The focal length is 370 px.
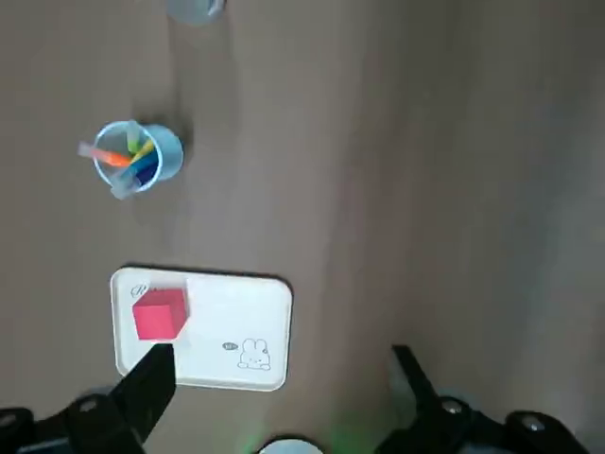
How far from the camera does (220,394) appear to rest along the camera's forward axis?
0.68m

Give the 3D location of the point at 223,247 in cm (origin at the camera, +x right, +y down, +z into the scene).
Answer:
(-13.3, 2.5, 60.6)

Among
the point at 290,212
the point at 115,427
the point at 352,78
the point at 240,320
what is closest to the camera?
the point at 115,427

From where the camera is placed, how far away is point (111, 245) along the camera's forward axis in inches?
23.87

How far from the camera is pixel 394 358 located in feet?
0.43

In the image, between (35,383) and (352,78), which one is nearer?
(352,78)

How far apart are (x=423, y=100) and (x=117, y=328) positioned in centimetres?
63.5

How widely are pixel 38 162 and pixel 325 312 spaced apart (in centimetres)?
52.2

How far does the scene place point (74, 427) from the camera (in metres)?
0.09

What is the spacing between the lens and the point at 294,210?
0.59m

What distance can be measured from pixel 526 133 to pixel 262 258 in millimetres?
456

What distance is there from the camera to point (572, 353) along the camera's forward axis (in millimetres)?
652

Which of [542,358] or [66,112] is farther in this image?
[542,358]

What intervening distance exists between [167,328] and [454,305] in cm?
47.7

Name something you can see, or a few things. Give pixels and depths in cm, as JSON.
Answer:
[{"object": "red foam block", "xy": [160, 315], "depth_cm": 57.0}]

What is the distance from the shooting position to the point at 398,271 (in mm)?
615

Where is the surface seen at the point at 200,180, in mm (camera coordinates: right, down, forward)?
(-163, -82, 578)

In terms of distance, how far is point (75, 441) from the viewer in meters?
0.08
